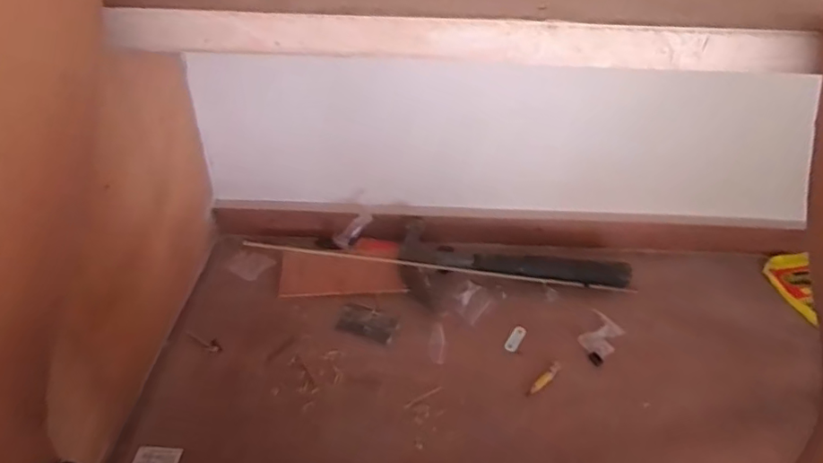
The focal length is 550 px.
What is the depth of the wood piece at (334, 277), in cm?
67.0
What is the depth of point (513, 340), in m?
0.605
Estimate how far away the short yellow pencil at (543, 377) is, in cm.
56.5
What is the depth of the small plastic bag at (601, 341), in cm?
60.7
